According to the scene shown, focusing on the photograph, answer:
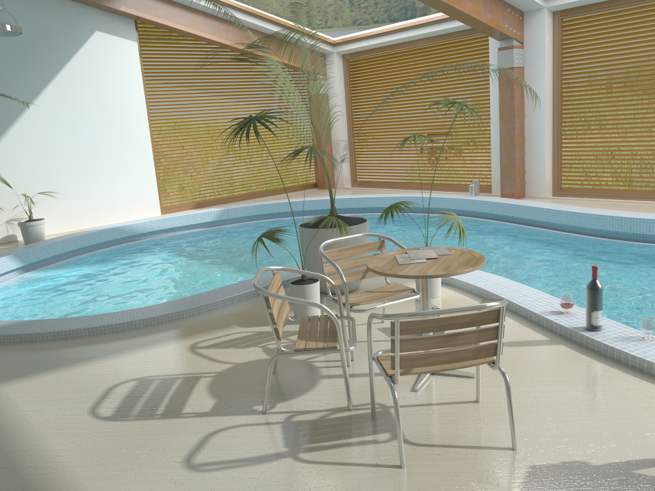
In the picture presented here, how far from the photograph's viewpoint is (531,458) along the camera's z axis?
2.67 metres

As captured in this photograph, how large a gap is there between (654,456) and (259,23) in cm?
1098

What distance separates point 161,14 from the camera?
423 inches

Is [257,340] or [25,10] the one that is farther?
[25,10]

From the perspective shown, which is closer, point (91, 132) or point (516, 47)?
point (516, 47)

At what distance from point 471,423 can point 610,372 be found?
1.04 metres

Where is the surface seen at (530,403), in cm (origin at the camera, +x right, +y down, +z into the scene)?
(109, 85, 317)

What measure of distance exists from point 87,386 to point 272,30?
9.75 metres

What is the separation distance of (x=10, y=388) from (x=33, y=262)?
214 inches

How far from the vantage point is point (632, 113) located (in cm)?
909

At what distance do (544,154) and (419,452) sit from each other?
812 centimetres

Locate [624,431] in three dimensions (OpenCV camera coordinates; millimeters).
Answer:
(1435, 897, 2839)

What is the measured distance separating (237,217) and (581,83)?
6.54 m

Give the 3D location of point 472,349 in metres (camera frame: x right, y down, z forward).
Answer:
(0.68, 0.48, 2.74)

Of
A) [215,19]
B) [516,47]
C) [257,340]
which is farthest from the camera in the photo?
[215,19]

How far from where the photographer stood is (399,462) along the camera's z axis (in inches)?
107

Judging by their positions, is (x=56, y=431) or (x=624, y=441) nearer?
(x=624, y=441)

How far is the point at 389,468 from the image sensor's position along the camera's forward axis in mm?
2683

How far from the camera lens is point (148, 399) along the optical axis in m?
3.58

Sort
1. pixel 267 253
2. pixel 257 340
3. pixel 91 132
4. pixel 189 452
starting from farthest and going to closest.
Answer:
pixel 91 132 → pixel 267 253 → pixel 257 340 → pixel 189 452

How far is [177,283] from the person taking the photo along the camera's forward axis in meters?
7.31

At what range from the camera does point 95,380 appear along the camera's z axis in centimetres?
392

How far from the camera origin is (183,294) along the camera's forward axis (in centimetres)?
681
